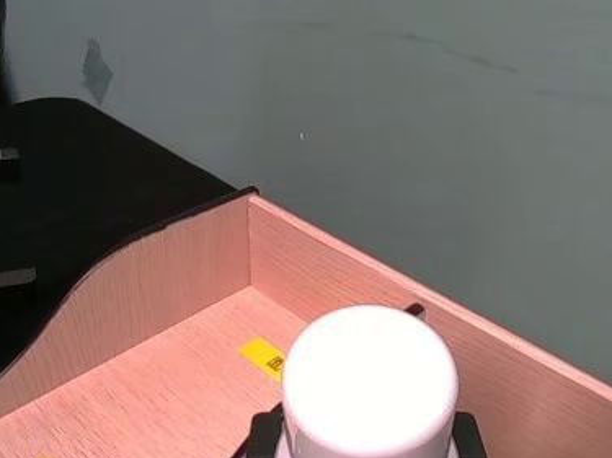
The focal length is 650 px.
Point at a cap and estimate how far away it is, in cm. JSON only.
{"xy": [368, 370], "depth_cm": 12.3}
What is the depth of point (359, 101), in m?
0.463
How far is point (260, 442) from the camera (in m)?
0.148
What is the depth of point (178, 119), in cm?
64.3
